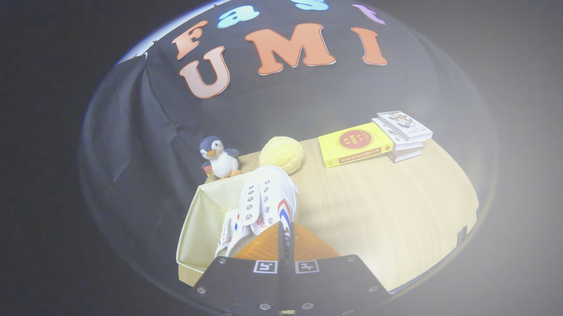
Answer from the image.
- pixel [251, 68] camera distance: 53 centimeters
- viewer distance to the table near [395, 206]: 30 centimeters
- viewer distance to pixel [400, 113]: 52 centimeters
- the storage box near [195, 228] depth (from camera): 26 centimeters
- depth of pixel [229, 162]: 58 centimeters
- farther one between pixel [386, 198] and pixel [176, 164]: Pixel [176, 164]
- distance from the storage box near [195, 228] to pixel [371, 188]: 50 centimeters
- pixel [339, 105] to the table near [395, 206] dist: 58 centimeters
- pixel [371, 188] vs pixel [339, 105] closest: Pixel [371, 188]
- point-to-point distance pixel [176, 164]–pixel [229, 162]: 51 centimeters
